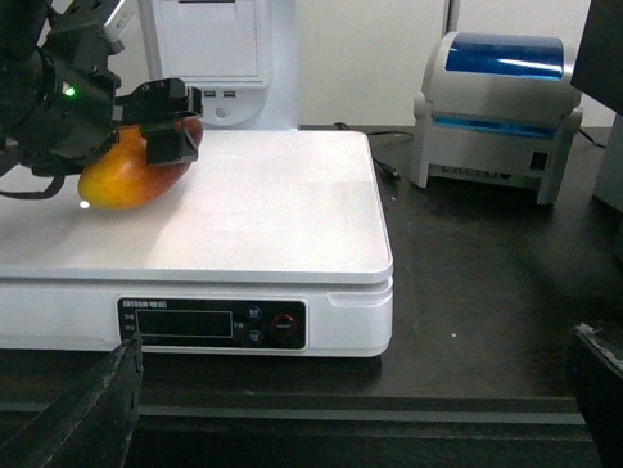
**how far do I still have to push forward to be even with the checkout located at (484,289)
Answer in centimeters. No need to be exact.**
32 cm

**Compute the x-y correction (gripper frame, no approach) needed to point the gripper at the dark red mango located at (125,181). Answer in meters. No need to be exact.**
Left by 0.14 m, down by 0.09 m

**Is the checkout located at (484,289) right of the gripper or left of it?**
Right

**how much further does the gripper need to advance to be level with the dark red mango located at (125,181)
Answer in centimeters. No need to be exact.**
27 cm

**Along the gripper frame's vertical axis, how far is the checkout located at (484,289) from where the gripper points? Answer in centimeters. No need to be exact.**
Down by 21 cm

